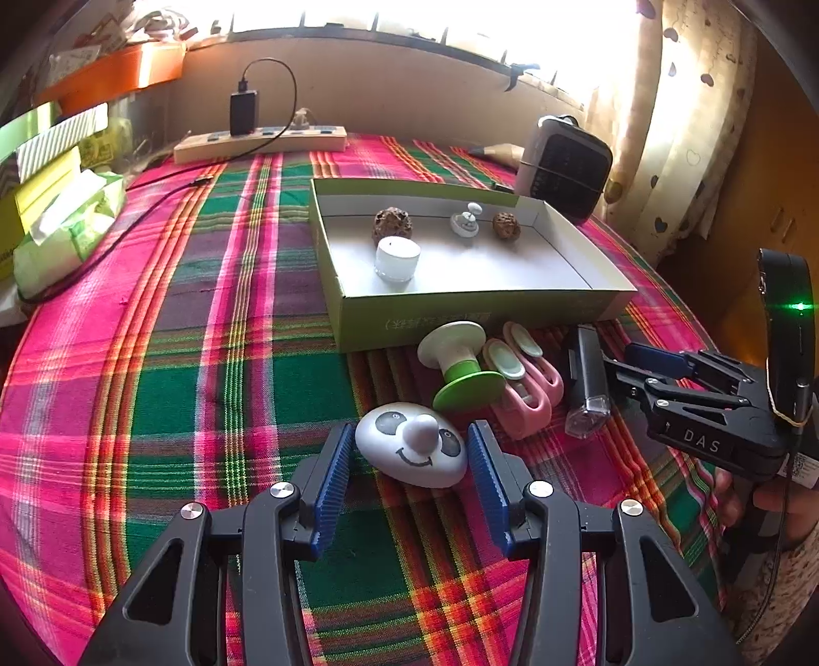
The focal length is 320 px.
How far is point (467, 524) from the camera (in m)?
0.112
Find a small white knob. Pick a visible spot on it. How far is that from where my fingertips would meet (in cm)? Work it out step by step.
Where the fingertips would meet: pixel (408, 430), depth: about 13.1 cm
Small white knob: pixel (419, 433), depth: about 10.7 cm
Ahead = object depth - fingertip depth = 10.7 - 13.1 = -2.4 cm
Right of the fingertips: about 0.4 cm
Down from the fingertips: about -0.5 cm
Distance = sqrt(ahead^2 + right^2 + down^2) = sqrt((-2.4)^2 + 0.4^2 + (-0.5)^2) = 2.5 cm
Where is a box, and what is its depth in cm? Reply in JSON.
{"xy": [547, 278], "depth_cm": 24.7}
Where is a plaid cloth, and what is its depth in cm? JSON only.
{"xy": [189, 371], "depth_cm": 12.7}
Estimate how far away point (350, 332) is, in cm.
14.1
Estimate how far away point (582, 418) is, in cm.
13.6
